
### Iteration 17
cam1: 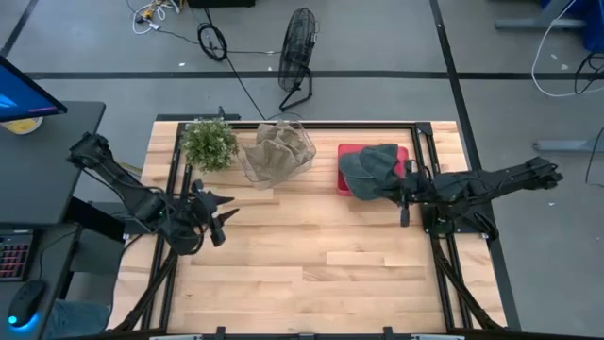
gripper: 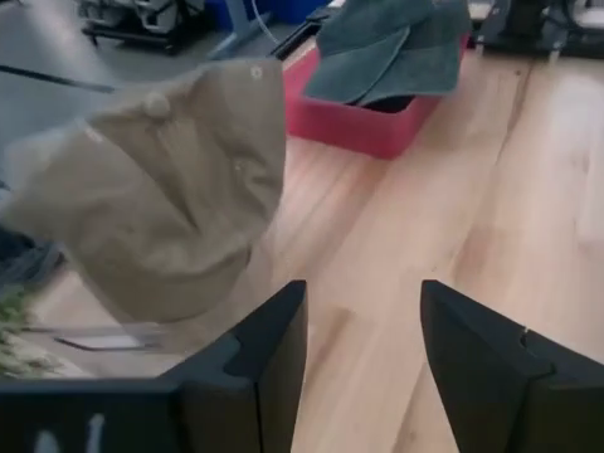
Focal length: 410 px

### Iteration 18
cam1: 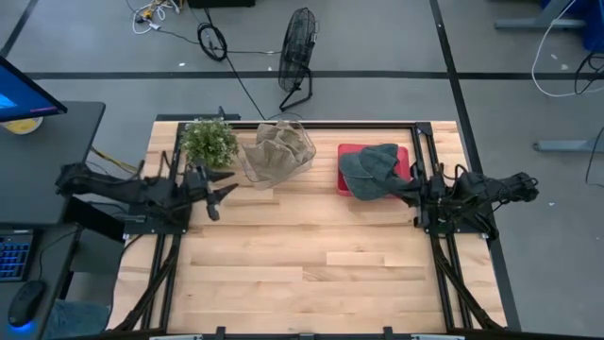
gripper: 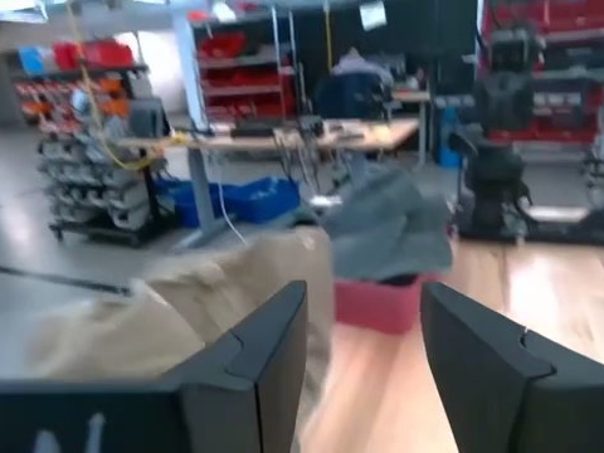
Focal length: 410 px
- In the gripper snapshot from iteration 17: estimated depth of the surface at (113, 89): 2.91 m
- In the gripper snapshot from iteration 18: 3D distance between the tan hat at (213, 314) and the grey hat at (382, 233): 0.32 m
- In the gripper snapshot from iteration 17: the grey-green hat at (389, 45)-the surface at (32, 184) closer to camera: the surface at (32, 184)
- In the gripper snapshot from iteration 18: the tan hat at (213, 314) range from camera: 0.28 m
